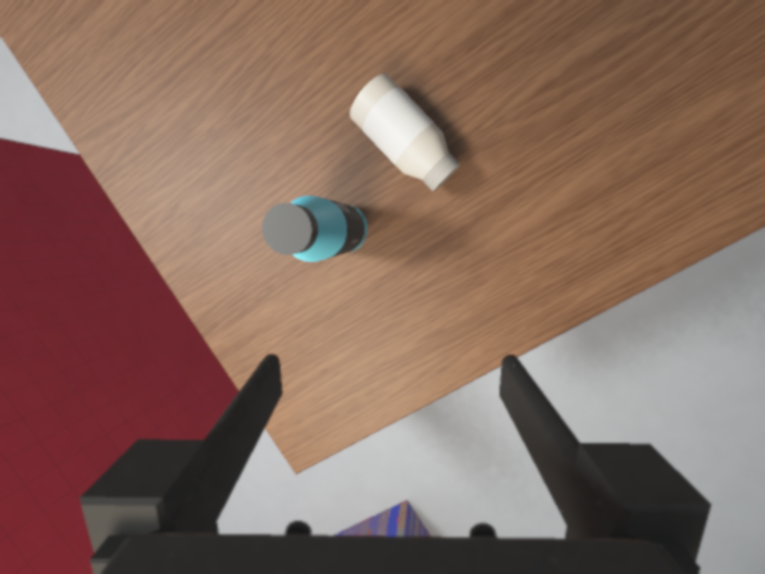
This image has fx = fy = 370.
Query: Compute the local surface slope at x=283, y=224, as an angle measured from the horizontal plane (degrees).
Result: 0
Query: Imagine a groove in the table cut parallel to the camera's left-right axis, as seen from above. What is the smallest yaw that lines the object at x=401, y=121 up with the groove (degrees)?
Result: 46
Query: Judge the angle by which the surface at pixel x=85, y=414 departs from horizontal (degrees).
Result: 90
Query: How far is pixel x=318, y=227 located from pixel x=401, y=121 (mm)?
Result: 118
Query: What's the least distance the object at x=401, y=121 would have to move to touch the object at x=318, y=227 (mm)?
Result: 50
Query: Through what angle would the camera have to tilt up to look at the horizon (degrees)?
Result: 78
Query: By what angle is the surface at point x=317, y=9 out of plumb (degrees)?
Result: 90
